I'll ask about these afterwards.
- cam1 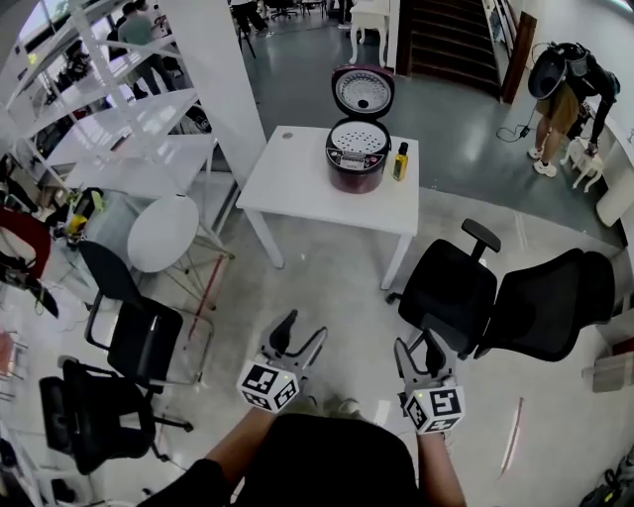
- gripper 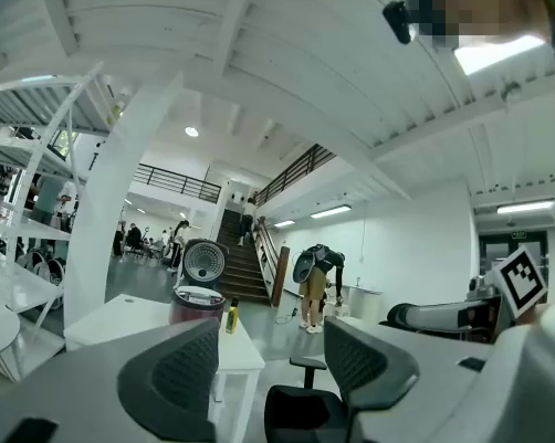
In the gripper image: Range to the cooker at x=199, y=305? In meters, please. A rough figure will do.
0.6 meters
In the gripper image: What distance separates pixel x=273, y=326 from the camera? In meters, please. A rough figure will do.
2.2 meters
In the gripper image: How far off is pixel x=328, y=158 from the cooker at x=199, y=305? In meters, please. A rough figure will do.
3.3 meters
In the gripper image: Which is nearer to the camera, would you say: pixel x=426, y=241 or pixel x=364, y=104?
Pixel x=364, y=104
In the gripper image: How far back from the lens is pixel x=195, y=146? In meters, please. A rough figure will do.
6.1 meters
